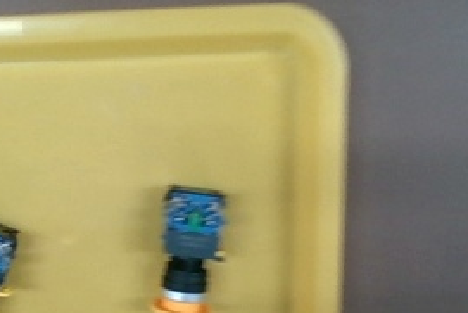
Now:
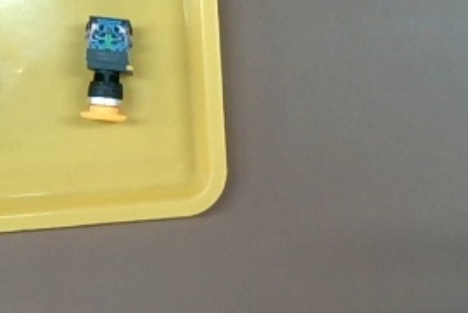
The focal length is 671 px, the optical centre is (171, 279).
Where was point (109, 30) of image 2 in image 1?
[197, 207]
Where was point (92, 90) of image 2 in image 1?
[168, 280]
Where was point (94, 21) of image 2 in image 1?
[177, 194]
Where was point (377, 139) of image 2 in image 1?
out of view
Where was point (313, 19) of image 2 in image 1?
[458, 191]
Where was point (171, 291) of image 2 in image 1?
out of view
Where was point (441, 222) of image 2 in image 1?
out of view
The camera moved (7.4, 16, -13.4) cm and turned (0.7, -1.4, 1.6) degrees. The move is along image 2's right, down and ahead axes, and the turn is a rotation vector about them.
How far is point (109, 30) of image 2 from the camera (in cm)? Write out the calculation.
In image 1: (197, 207)
Lens distortion: small
Corrected for the turn = (197, 207) rotated by (-0.7, 1.4, -1.6) degrees = (211, 214)
Shift in y = 214 - 30 = 184 px
Pixels from centre = 214 - 279 = -65 px
Depth = (focal length * move down - pixels from centre * move ahead) / shift = (671 * 16 - (-65) * (-13.4)) / 184 = (10736 - 871) / 184 = 9865 / 184 = 53.6 cm
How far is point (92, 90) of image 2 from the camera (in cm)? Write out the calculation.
In image 1: (168, 280)
Lens distortion: small
Corrected for the turn = (168, 280) rotated by (-0.7, 1.4, -1.6) degrees = (185, 288)
Shift in y = 288 - 90 = 198 px
Pixels from centre = 288 - 279 = 9 px
Depth = (focal length * move down - pixels from centre * move ahead) / shift = (671 * 16 - 9 * (-13.4)) / 198 = (10736 - (-120.6)) / 198 = 10856.6 / 198 = 54.8 cm
